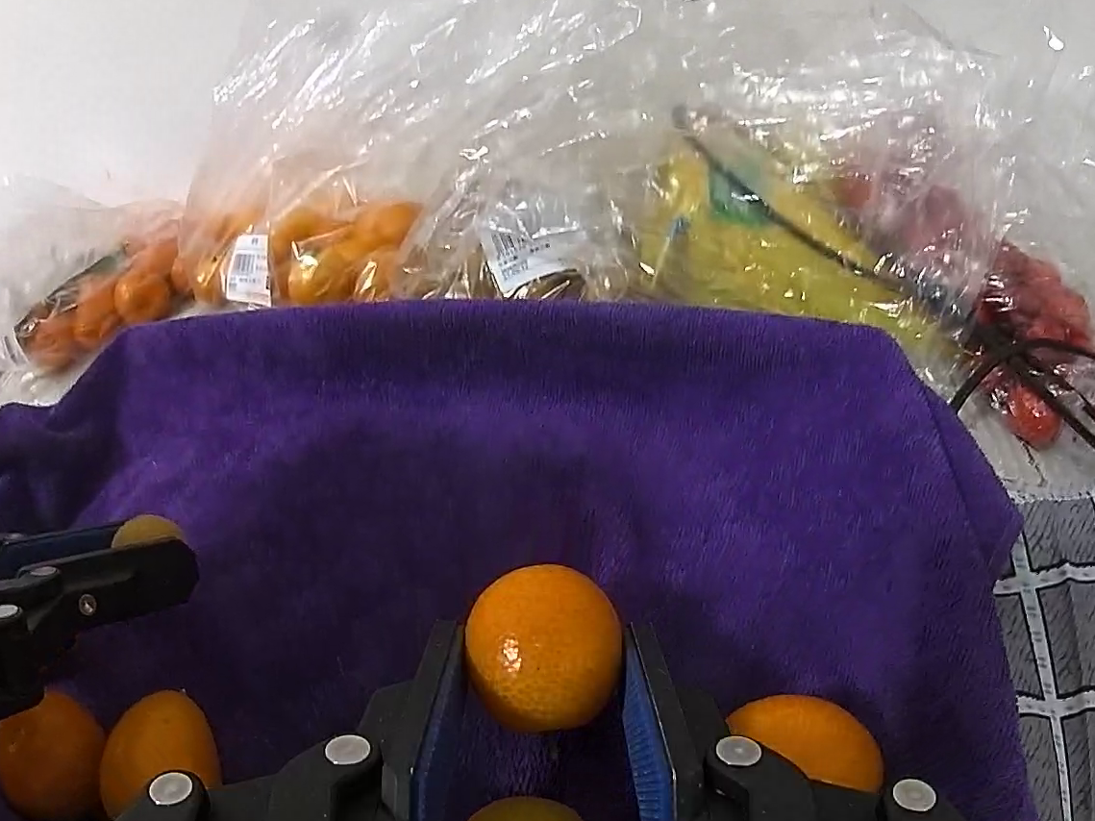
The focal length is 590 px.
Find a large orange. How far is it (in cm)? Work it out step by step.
Pixel: (544, 634)
Opposite edges: (543, 564), (543, 731)
Size in pixels = 731 - 564 = 167 px
True size ≈ 3.2 cm
Distance = focal length · true size / size in pixels = 590 · 3.2 / 167 = 11.3 cm
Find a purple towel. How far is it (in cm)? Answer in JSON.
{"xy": [769, 495], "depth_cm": 15.5}
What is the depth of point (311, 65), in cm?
22.3
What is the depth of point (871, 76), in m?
0.138
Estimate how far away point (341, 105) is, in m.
0.238
